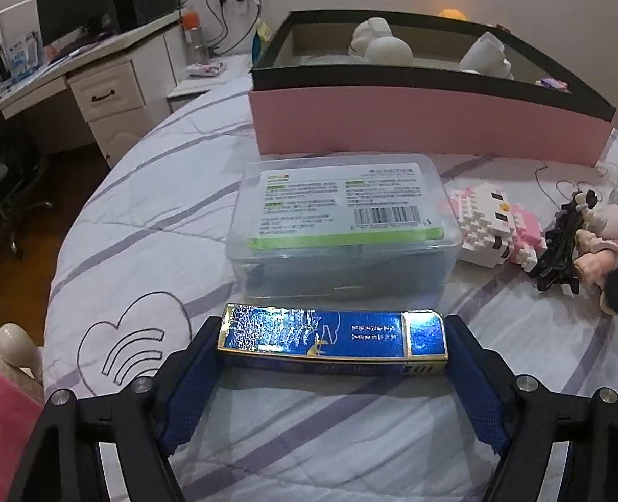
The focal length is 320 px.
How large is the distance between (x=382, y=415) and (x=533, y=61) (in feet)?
1.18

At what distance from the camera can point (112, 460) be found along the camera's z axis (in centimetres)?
8.3

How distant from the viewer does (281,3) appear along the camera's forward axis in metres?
0.98

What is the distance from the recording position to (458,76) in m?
0.14

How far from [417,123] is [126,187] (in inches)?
7.44

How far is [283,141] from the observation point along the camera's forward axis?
0.607ft

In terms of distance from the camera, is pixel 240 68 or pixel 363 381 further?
pixel 240 68

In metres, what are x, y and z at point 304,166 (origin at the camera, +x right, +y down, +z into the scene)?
(-0.002, -0.036, 0.132)

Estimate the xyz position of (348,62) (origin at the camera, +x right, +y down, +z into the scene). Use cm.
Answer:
(3.9, -20.1, 29.1)

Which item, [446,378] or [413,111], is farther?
[413,111]

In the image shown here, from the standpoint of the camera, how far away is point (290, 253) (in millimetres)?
106

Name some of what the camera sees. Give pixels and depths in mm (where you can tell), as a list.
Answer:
- glossy foil-blue box (333, 341): 99 mm
- clear plastic container (343, 226)

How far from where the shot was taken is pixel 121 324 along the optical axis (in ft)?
0.39

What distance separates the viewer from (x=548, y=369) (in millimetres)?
92

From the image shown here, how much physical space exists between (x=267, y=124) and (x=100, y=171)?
176.1 centimetres

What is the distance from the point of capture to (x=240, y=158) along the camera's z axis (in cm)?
18.9

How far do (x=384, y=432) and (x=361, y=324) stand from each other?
1.52 inches
